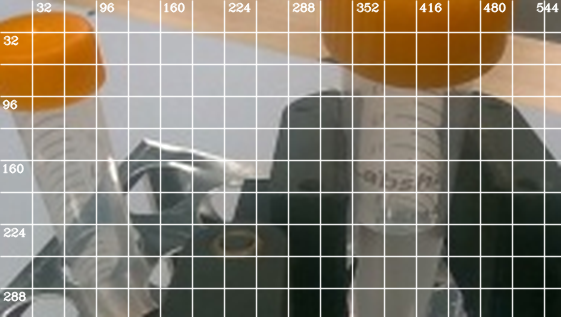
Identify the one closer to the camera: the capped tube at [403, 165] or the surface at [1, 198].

the capped tube at [403, 165]

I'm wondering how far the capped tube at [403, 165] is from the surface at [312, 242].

0.014 meters

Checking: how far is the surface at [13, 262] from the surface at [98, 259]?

0.127 meters

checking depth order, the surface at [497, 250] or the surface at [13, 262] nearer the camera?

the surface at [497, 250]

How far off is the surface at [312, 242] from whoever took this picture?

0.076 meters

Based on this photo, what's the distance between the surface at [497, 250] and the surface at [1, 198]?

0.245 meters

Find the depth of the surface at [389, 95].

0.065 meters

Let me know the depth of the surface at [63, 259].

0.149 meters

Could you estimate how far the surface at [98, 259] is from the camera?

0.139 meters

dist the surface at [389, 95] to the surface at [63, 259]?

0.107 meters

